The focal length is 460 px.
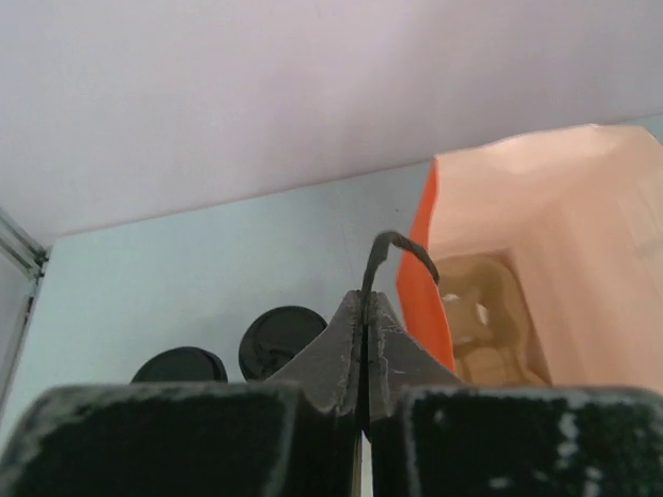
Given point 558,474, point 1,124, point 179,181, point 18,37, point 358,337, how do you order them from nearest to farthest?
point 558,474
point 358,337
point 18,37
point 1,124
point 179,181

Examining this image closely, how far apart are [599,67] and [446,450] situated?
78.6cm

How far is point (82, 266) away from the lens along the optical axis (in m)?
0.690

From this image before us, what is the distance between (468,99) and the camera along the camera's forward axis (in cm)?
65.8

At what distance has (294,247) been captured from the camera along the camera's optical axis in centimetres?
65.6

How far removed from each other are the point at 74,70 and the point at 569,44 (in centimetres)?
63.4

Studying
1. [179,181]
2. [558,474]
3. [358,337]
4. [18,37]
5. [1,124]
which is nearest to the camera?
[558,474]

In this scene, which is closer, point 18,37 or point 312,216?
point 18,37

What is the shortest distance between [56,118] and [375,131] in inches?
16.21

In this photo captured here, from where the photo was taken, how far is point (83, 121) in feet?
1.963

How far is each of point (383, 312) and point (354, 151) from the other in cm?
60.1

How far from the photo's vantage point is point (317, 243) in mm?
654

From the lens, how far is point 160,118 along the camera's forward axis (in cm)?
61.0

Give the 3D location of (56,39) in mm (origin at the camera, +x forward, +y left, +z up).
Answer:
(521, 296, 227)

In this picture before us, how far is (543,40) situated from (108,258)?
2.255 feet

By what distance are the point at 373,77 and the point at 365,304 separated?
539 mm

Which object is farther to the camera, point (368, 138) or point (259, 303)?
point (368, 138)

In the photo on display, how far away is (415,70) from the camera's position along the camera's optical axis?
61.0 cm

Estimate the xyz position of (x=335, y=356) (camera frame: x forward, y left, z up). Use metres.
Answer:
(0.092, -0.001, -0.022)

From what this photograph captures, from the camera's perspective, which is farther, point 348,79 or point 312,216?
point 312,216

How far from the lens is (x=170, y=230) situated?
0.711m

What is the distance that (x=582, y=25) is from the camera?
0.593 m

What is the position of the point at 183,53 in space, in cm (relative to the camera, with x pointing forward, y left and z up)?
(55.1, 17.1, 22.7)
